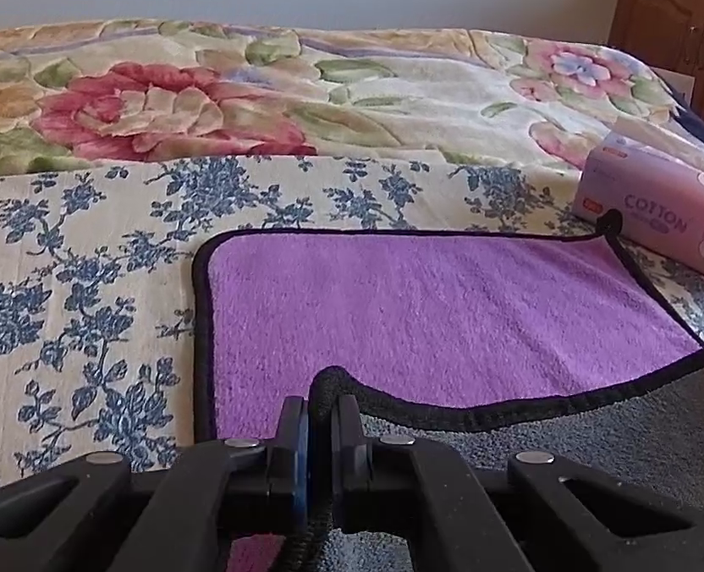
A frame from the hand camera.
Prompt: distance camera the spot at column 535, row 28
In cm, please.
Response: Approx. 167.9 centimetres

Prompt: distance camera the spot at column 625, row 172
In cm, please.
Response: Approx. 43.3 centimetres

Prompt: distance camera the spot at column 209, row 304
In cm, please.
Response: Approx. 31.1 centimetres

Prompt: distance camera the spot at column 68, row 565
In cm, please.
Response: Approx. 6.7 centimetres

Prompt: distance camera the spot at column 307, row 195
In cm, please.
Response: Approx. 43.7 centimetres

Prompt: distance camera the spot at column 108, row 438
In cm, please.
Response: Approx. 23.3 centimetres

